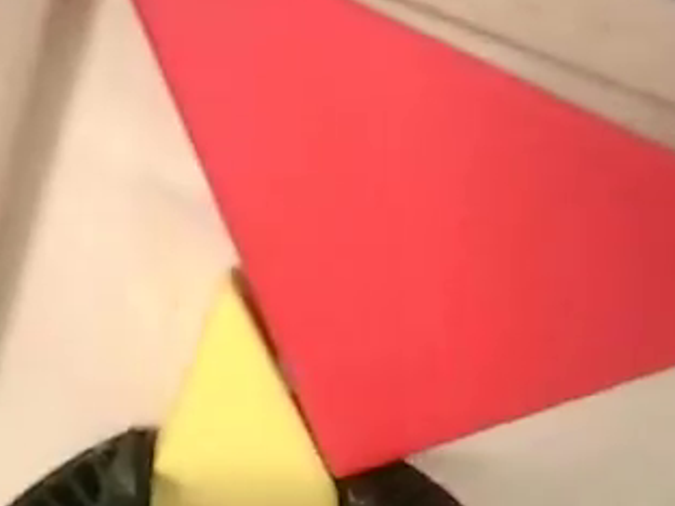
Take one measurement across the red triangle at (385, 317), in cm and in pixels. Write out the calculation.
True size ≈ 4.7 cm
Endpoints: (322, 451), (502, 74)
Apparent size = √((502 - 322)² + (451 - 74)²) = 418 px
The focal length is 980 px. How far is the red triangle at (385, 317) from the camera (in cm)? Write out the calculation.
Depth = focal length × true size / apparent size = 980 × 4.7 / 418 = 11.0 cm
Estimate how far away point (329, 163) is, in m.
0.10
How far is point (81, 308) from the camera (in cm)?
11.5
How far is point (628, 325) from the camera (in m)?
0.11
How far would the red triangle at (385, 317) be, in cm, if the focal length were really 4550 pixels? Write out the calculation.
Depth = focal length × true size / apparent size = 4550 × 4.7 / 418 = 51.2 cm
